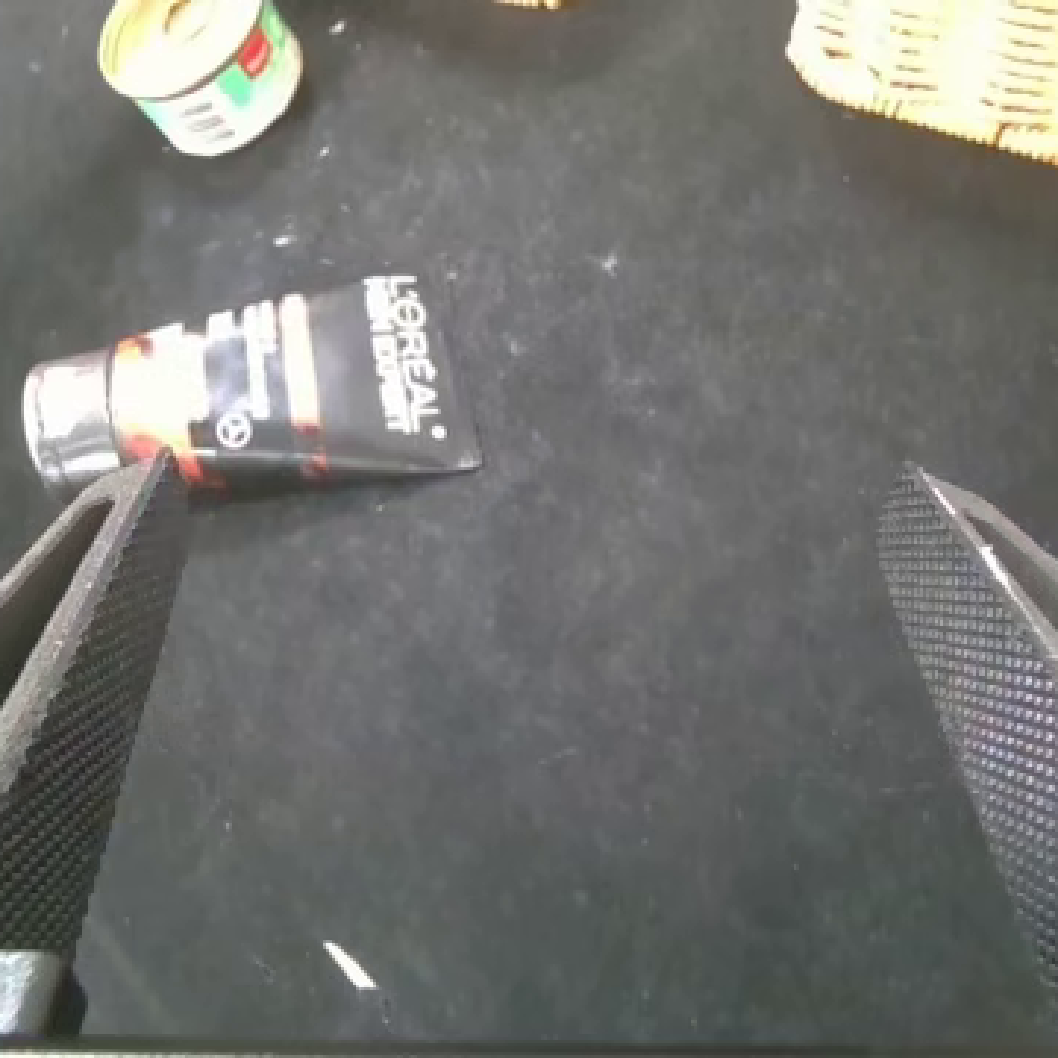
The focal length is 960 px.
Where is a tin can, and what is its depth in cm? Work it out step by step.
Pixel: (204, 57)
Edge pixels: (107, 77), (301, 77)
Apparent size = 301 - 107 = 194 px
Actual size ~ 6.8 cm
Depth = focal length * actual size / apparent size = 960 * 6.8 / 194 = 33.6 cm
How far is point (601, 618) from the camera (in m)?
0.257
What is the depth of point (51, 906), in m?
0.086
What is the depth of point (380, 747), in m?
0.269
